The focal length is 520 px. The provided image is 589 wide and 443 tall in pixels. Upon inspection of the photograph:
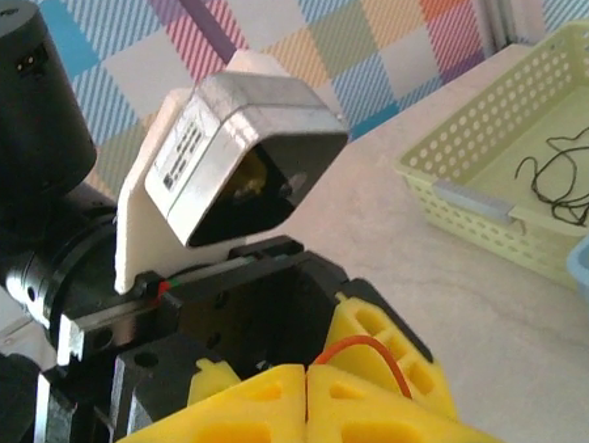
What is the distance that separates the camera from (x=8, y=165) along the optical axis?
6.48 inches

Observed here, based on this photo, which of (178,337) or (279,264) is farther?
(279,264)

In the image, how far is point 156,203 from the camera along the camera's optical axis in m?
0.13

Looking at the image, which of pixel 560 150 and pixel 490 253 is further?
pixel 560 150

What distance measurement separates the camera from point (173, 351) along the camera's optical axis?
13.1 centimetres

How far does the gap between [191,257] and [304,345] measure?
0.05m

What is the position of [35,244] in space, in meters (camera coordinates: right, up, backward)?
(-0.094, -0.008, -0.188)

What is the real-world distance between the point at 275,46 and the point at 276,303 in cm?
58.1

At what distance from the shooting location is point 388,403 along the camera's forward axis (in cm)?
7.5

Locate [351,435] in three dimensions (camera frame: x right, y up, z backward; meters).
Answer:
(0.008, -0.029, -0.071)

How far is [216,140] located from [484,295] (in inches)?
14.91

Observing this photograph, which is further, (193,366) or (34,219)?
(34,219)

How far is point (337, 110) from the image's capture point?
2.533 feet

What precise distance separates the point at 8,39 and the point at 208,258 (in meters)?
0.09

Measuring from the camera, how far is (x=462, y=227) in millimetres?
478

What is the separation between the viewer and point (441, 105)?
706 millimetres

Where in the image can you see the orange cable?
(360, 340)

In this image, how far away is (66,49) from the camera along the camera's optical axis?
1.981 feet
